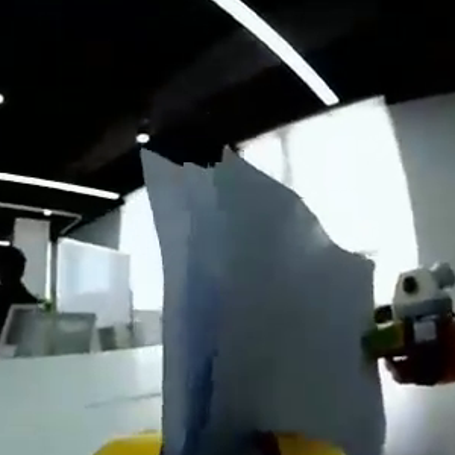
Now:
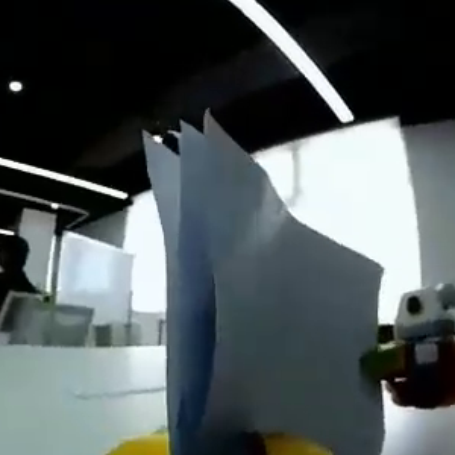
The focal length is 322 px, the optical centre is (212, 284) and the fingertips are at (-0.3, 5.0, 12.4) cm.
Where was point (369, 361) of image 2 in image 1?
[369, 341]
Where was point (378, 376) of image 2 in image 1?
[377, 357]
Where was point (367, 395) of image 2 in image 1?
[368, 379]
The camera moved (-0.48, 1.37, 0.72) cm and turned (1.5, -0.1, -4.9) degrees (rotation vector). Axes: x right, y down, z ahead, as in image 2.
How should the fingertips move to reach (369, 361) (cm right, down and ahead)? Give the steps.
In image 1: (369, 341)
Lens distortion: too large to triangulate
Estimated depth ≈ 28.0 cm
Right of the camera ≈ 15.3 cm
Down from the camera ≈ 7.6 cm
From the fingertips = (right, down, depth) - fingertips = (15.3, 7.6, 28.0) - (-0.3, 5.0, 12.4) = (15.6, 2.6, 15.6) cm
Would closing now pinch that exact spot? no
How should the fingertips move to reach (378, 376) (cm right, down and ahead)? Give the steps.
In image 1: (377, 357)
Lens distortion: too large to triangulate
Estimated depth ≈ 27.9 cm
Right of the camera ≈ 16.5 cm
Down from the camera ≈ 9.2 cm
From the fingertips = (right, down, depth) - fingertips = (16.5, 9.2, 27.9) - (-0.3, 5.0, 12.4) = (16.8, 4.2, 15.5) cm
Would closing now pinch that exact spot? no
